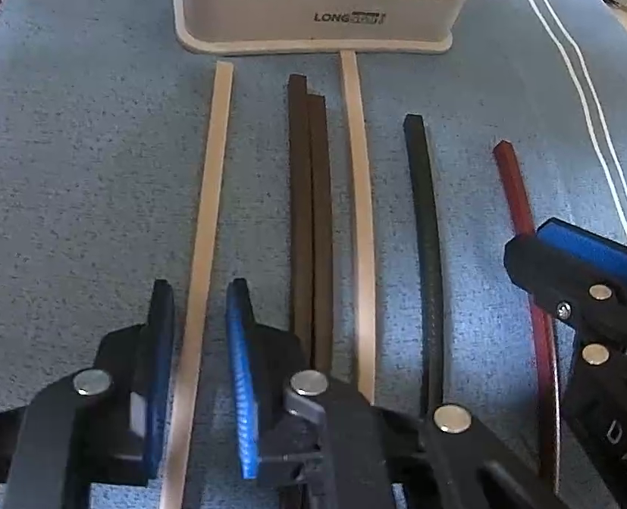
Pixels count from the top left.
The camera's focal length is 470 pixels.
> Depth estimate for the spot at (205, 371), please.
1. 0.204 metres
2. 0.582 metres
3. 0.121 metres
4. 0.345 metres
3. 0.121 metres
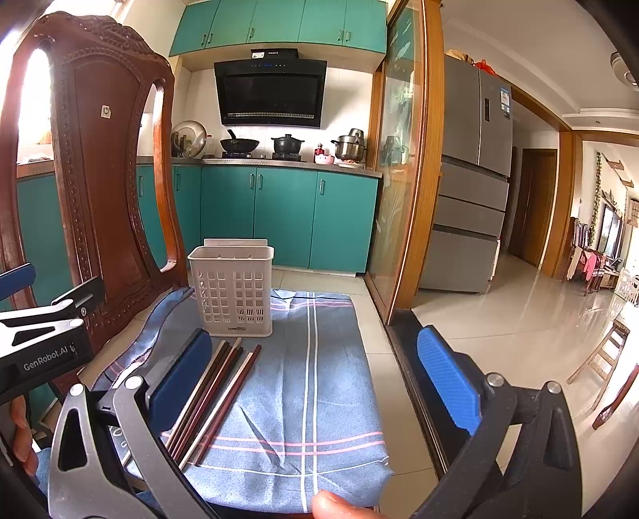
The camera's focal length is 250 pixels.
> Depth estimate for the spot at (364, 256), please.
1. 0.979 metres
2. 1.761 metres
2. 1.761 metres
